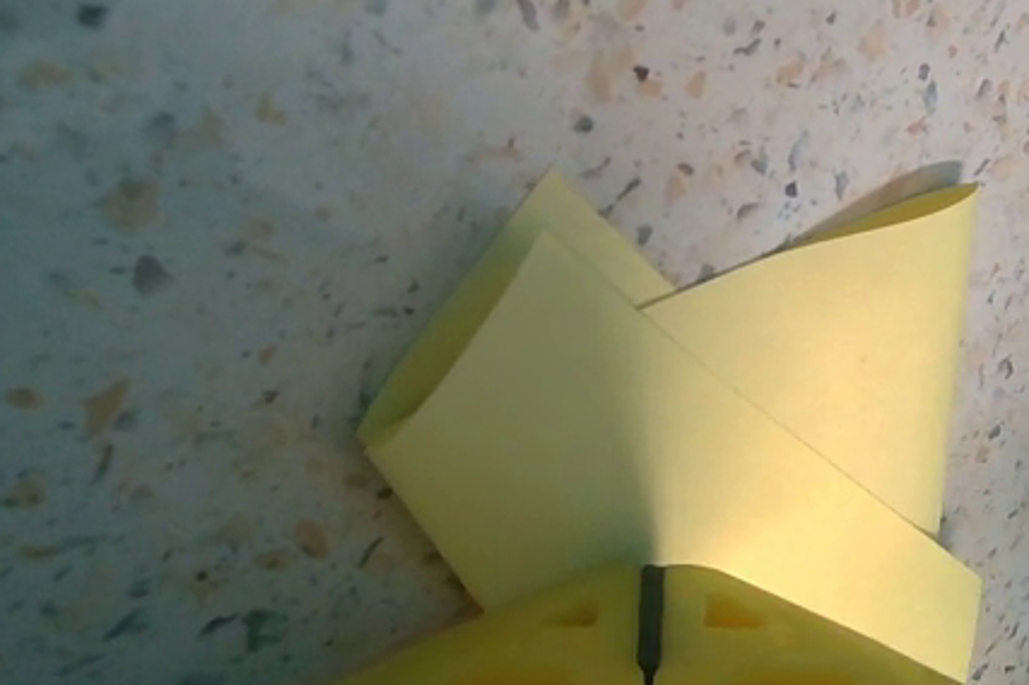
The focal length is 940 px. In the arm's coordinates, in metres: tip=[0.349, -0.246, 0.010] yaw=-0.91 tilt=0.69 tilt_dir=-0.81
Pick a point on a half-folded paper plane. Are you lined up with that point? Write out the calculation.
Half-folded paper plane: at (688, 416)
Where the gripper would land if lowered vertically: (637, 601)
Offset right in the image ≈ 0.005 m
Offset up in the image ≈ 0.021 m
Image right, in the arm's axes = (cos(yaw), sin(yaw)) = (cos(-0.91), sin(-0.91)) = (0.614, -0.790)
Image up, in the arm's axes = (-sin(yaw), cos(yaw)) = (0.790, 0.614)
Move = offset right × image right + offset up × image up = 0.005 × (0.614, -0.790) + 0.021 × (0.790, 0.614) = (0.020, 0.009) m
Goal = tip + move = (0.349, -0.246) + (0.020, 0.009) = (0.369, -0.237) m
Length of the move = √(0.020² + 0.009²) = 0.022 m
Lined up (within 0.02 m)? 0.022 ≥ 0.02, so no
